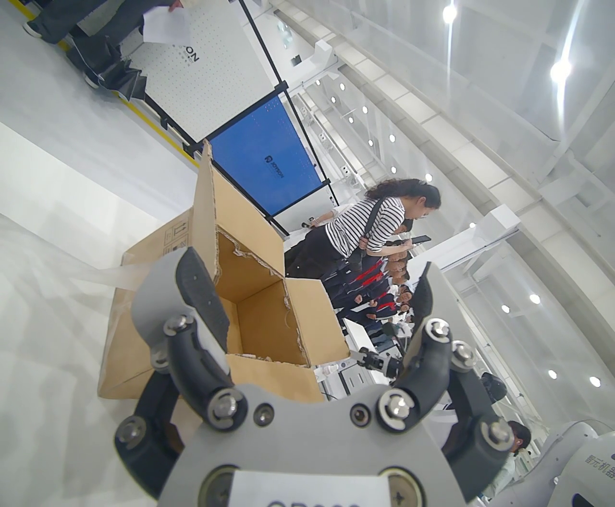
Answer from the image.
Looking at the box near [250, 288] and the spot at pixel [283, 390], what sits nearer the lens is the spot at pixel [283, 390].
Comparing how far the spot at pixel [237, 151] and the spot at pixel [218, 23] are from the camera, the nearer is the spot at pixel [218, 23].
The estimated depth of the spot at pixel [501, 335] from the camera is 4.95 metres.
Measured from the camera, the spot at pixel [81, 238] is 0.34 metres away.
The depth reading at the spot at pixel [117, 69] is 1.55 metres.
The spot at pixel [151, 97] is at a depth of 1.84 metres.
